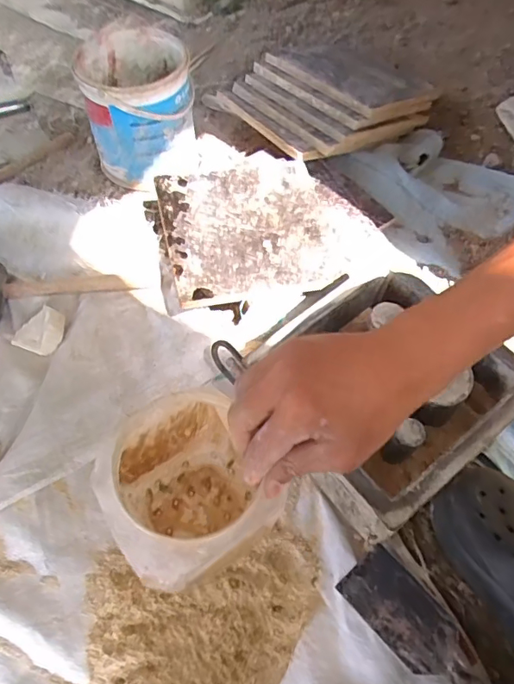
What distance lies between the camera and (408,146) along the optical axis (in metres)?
0.923

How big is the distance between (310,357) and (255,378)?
0.038 meters

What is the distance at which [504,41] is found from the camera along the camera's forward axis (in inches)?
43.98

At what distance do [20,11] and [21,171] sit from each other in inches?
23.19

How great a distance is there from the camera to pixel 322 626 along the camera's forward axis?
1.778ft

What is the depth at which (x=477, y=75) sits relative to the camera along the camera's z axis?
108.6 centimetres

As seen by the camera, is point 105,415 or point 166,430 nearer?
point 166,430

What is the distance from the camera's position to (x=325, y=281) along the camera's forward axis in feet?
2.354

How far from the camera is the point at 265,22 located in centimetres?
118.3

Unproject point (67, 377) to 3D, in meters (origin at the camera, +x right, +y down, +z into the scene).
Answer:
(-0.245, 0.046, 0.657)

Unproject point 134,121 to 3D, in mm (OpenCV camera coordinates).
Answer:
(-183, -329, 754)

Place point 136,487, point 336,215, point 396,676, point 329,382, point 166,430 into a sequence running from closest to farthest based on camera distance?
1. point 329,382
2. point 166,430
3. point 136,487
4. point 396,676
5. point 336,215

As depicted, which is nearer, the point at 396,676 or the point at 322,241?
the point at 396,676

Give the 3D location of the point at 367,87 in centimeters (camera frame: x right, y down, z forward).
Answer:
(19.7, -45.4, 90.3)

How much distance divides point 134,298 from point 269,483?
504 millimetres

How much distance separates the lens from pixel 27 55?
110.4cm

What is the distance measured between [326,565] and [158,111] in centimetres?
66.4

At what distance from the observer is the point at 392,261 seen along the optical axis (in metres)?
0.767

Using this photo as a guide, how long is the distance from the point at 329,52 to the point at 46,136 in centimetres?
56.2

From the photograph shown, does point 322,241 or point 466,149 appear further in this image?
point 466,149

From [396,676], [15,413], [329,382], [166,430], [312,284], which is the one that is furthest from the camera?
[312,284]

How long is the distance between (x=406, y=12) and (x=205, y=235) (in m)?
0.826

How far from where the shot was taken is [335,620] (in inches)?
21.44
